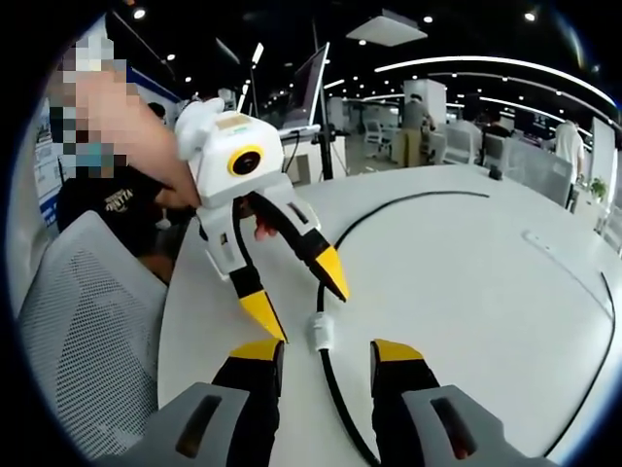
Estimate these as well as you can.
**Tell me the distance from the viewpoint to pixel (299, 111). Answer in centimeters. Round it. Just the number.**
50

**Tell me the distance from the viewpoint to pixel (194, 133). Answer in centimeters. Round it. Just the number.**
12

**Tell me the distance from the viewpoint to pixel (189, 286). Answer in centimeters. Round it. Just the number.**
23

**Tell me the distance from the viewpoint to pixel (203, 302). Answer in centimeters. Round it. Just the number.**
21

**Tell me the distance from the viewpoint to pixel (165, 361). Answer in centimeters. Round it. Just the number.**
14

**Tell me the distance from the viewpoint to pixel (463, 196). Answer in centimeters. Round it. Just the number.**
41

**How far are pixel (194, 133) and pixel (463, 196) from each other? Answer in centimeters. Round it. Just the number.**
54

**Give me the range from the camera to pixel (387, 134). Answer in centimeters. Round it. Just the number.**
358

